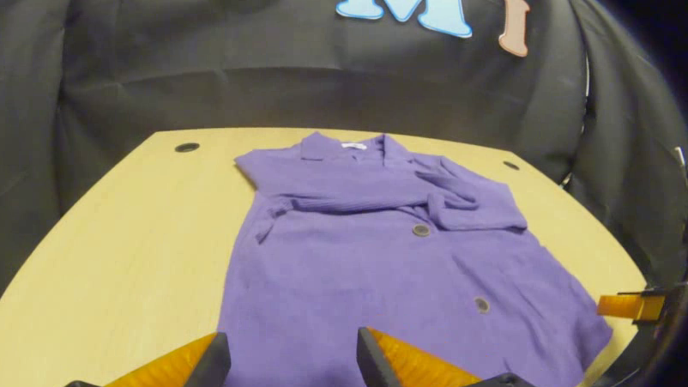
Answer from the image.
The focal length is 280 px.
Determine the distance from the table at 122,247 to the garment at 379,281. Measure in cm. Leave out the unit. 31.3
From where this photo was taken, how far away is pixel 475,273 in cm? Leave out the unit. 29.3
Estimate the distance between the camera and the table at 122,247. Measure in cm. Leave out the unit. 25.1
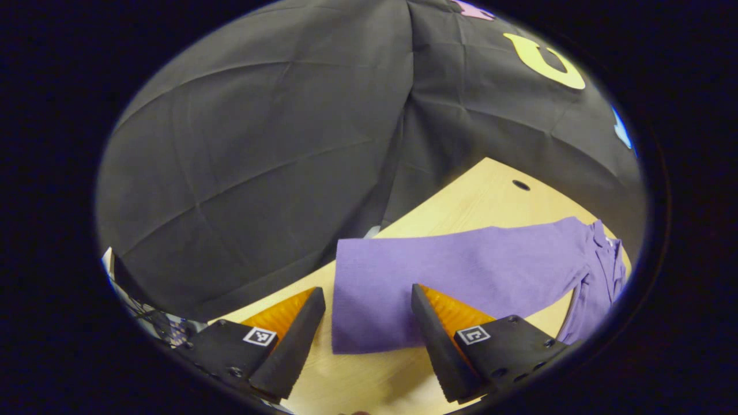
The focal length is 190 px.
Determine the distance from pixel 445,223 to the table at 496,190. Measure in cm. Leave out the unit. 20.3
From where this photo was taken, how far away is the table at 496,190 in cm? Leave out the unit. 32.6
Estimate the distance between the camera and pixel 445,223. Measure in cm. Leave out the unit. 23.8
